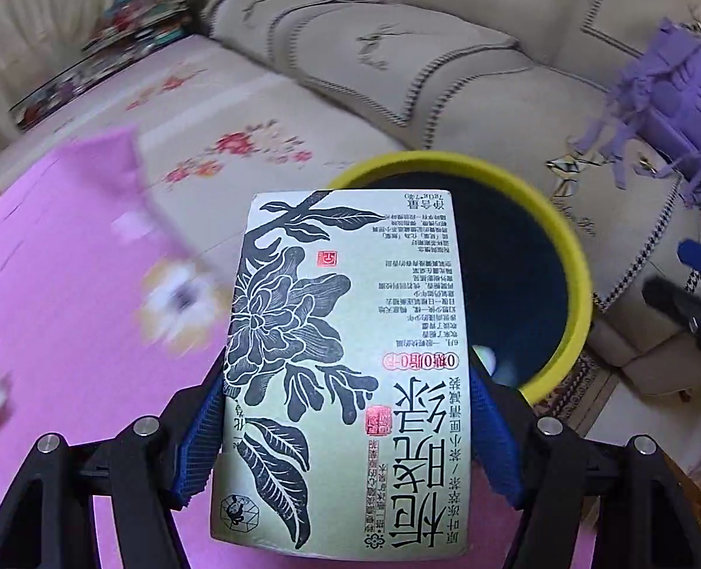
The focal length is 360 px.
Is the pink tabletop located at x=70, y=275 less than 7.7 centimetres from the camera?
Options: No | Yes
No
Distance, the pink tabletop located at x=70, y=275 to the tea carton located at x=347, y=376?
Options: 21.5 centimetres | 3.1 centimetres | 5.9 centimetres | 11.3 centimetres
21.5 centimetres
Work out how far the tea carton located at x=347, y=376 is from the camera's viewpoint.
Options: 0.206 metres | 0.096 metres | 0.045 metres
0.096 metres
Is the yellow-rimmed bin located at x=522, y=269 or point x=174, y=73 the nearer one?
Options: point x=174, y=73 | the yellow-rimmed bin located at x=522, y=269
the yellow-rimmed bin located at x=522, y=269
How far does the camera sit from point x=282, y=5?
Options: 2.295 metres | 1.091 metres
1.091 metres
